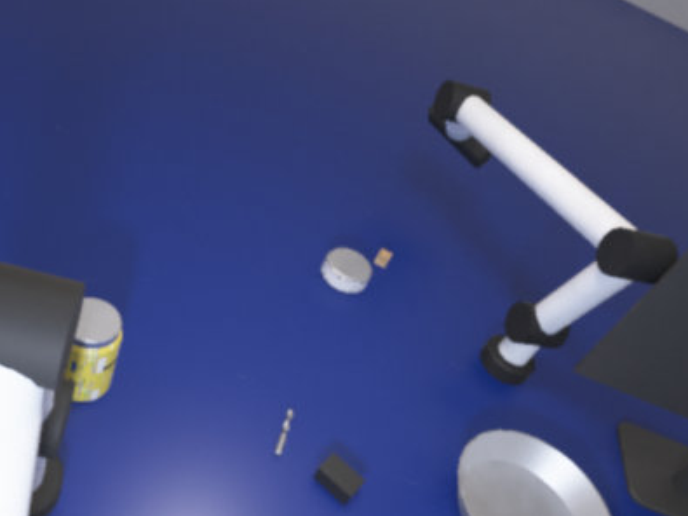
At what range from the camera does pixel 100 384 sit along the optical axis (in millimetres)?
851

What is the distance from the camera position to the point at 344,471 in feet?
3.001

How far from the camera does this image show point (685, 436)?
129.4 centimetres

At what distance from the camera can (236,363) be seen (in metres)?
1.013

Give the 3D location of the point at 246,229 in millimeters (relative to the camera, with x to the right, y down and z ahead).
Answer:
(-177, -52, 1256)

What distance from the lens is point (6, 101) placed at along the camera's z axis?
126.5cm

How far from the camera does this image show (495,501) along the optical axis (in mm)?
1006

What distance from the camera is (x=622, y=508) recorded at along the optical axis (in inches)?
43.34

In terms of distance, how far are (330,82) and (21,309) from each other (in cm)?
147.2

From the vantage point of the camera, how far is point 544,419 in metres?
1.184

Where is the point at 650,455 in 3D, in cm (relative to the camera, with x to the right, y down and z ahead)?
(50.7, 33.1, 120.3)
